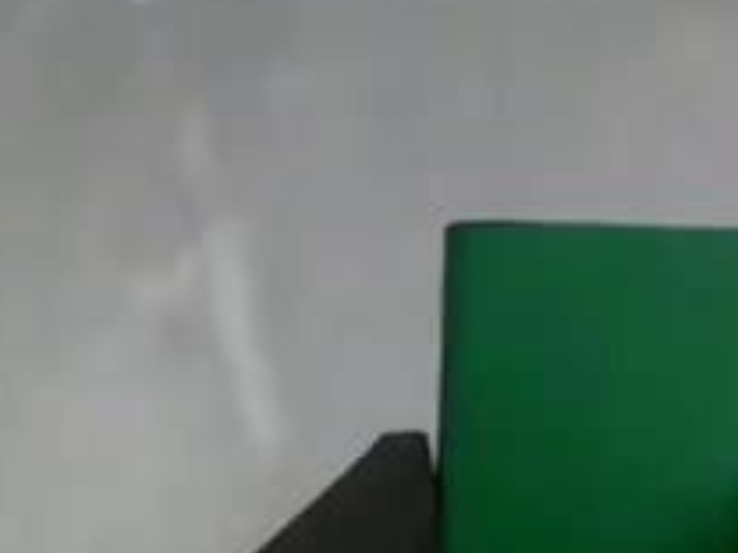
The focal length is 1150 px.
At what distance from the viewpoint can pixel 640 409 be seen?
9.6 centimetres

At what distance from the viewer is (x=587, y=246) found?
0.329 ft

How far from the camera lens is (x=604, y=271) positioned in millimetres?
99

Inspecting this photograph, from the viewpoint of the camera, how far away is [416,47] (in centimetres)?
21.4

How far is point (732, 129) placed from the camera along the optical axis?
22.8 centimetres

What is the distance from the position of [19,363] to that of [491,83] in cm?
10.0

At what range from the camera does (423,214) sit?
194 mm

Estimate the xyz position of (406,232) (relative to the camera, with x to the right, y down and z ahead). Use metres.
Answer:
(0.007, -0.007, 0.191)

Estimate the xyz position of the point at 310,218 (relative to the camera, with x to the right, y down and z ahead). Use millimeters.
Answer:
(-9, -9, 187)

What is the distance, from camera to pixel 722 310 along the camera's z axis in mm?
98

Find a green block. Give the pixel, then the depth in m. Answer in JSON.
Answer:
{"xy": [612, 519], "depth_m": 0.094}

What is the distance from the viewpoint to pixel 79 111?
185 mm

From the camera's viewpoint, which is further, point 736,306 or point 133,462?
point 133,462

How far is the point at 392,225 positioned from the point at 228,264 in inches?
1.14

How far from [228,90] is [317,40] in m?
0.021

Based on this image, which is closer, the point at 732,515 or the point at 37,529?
the point at 732,515

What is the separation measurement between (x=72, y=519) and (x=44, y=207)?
1.90 inches

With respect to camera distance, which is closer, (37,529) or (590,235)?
(590,235)
